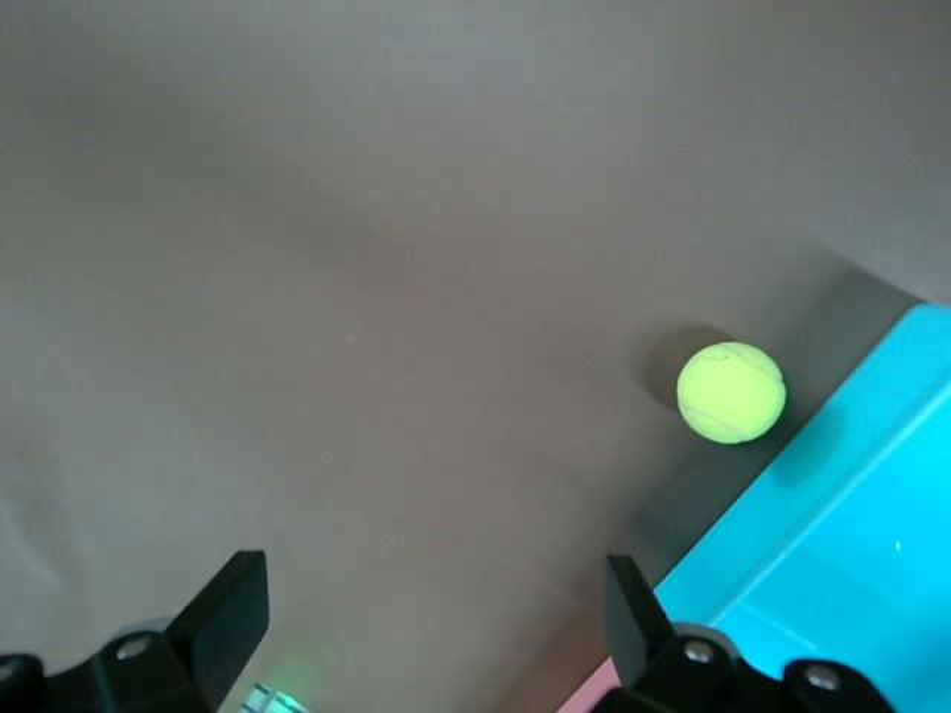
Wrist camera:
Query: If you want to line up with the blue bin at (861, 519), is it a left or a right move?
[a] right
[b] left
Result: a
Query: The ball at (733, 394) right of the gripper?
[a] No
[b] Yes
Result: b
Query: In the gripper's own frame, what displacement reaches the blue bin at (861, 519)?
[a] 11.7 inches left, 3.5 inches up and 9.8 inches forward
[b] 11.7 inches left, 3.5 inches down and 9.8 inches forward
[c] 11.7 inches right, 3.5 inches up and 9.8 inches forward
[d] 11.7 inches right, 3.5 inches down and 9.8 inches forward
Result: d
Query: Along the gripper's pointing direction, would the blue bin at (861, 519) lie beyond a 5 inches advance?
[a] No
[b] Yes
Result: b
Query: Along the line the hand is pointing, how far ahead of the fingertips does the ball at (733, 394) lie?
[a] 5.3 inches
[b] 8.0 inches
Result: b
